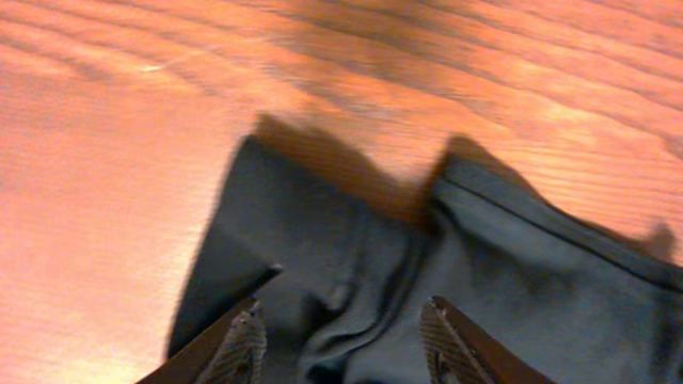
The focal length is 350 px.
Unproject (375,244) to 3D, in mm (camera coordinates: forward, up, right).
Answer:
(167, -25, 15)

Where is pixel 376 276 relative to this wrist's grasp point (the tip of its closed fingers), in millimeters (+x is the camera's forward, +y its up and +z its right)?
(72, -7, 16)

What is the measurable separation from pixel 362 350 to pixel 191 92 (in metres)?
0.15

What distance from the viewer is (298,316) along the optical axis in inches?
6.99

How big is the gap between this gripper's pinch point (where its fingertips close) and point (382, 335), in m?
0.09

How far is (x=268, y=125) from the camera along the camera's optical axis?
174mm

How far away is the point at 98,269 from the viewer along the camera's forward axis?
18.8cm

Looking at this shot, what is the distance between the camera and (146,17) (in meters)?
0.16

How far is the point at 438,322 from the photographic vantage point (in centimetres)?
8.5

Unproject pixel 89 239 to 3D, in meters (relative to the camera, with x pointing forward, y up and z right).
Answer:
(0.185, -0.025, -0.138)

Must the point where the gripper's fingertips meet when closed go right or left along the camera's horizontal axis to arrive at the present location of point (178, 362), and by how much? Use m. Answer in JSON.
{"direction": "left", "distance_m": 0.028}

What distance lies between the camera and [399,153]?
179mm

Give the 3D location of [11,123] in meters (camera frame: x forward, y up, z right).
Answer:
(0.172, 0.035, -0.167)

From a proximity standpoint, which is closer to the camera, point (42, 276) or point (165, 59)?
point (165, 59)

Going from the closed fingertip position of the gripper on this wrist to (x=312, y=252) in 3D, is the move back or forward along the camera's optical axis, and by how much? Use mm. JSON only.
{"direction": "forward", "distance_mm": 70}

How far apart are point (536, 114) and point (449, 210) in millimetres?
66

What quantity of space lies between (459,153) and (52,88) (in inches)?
8.10

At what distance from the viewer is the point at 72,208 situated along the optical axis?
18.1 centimetres

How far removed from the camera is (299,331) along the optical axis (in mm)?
178

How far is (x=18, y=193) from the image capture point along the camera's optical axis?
0.18 meters

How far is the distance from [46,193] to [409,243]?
0.621 feet

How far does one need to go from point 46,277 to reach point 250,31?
0.570 ft

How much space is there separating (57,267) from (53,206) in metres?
0.04
